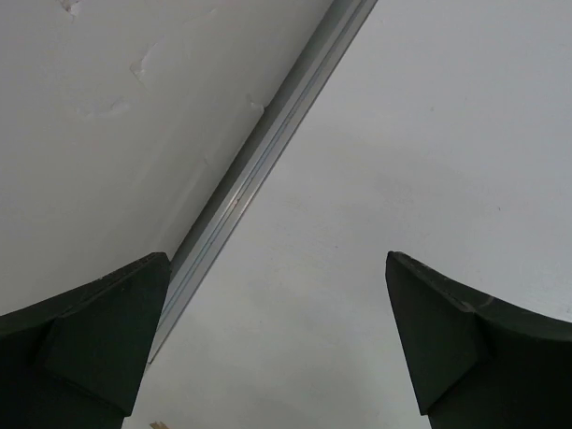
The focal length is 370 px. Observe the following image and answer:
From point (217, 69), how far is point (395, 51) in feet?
0.55

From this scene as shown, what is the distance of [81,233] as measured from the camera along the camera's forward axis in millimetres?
297

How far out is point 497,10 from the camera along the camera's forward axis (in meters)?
0.31

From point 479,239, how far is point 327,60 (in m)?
0.23

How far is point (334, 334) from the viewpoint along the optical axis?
247 millimetres

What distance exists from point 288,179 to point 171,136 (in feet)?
0.39

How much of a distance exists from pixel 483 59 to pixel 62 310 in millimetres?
337

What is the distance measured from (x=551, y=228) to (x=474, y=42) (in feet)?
0.57

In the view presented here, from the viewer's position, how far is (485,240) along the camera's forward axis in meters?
0.24

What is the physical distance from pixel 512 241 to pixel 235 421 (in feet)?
0.72

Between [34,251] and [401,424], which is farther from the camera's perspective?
[34,251]

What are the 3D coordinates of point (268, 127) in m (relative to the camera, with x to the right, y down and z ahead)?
(-0.019, -0.093, 0.395)

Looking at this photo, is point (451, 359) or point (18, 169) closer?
point (451, 359)

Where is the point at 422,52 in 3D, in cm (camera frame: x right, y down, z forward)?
(12.1, -14.3, 32.2)

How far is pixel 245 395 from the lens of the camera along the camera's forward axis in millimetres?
249

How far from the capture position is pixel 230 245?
30.7 centimetres

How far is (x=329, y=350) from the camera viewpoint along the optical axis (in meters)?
0.24

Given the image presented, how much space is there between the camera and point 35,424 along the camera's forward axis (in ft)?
0.25

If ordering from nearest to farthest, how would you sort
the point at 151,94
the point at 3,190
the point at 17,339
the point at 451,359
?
the point at 17,339
the point at 451,359
the point at 3,190
the point at 151,94

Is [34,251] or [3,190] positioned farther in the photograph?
[34,251]

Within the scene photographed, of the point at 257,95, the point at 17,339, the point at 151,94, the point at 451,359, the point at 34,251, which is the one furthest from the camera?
the point at 257,95

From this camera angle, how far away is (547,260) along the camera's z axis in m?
0.22

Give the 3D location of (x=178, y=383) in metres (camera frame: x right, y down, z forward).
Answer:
(-0.080, 0.126, 0.269)
